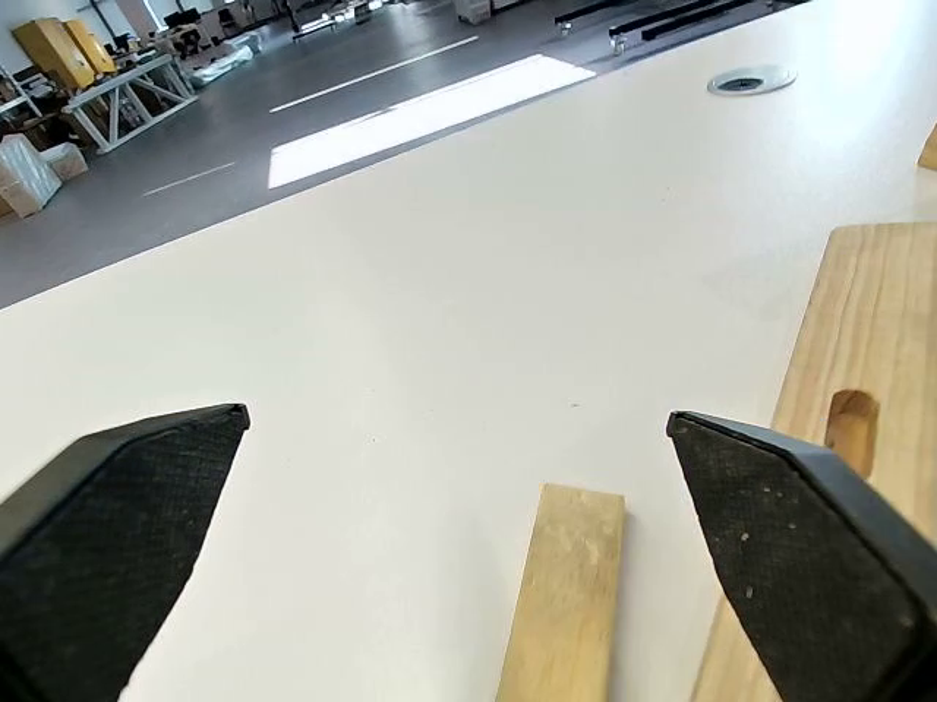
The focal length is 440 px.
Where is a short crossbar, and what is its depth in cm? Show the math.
Position in the image: (564, 600)
Opposite edges: (519, 592), (616, 604)
Apparent size = √((616 - 519)² + (604 - 592)²) = 98 px
True size ≈ 2.6 cm
Depth = focal length × true size / apparent size = 440 × 2.6 / 98 = 11.7 cm
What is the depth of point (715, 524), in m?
0.08
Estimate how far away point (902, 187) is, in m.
0.20
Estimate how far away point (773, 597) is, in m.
0.07
